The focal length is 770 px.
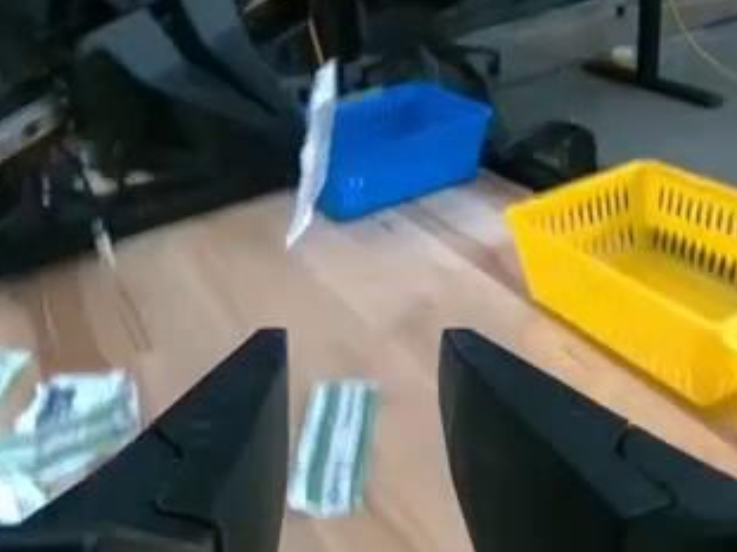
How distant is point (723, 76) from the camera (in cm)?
319.8

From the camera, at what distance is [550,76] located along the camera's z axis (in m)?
3.548

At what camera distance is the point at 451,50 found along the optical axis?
3322 millimetres

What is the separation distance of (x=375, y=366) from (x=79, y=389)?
172 mm

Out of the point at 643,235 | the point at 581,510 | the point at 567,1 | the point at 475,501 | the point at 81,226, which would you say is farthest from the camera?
the point at 567,1

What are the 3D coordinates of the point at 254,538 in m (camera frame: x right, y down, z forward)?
(-0.011, 0.025, 0.076)

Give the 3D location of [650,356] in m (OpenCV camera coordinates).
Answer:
(0.135, 0.038, 0.387)

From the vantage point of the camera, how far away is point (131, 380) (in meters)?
0.444

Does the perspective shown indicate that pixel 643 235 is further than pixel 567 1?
No

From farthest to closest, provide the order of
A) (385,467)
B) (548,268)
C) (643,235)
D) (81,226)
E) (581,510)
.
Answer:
(81,226), (643,235), (548,268), (385,467), (581,510)

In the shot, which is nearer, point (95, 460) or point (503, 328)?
point (95, 460)

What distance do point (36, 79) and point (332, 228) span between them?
0.357 m

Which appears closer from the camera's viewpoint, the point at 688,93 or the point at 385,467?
the point at 385,467

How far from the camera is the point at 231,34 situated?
249 mm

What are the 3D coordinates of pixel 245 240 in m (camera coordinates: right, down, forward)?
(-0.096, -0.028, 0.587)

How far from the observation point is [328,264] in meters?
0.543

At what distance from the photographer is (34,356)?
18.80 inches

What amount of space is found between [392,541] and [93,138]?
0.203 metres

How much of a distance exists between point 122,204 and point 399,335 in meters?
0.292

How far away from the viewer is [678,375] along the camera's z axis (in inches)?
14.76

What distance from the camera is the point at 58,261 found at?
589 millimetres

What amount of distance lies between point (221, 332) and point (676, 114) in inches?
111.99

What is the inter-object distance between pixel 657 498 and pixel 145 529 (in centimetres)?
4.0
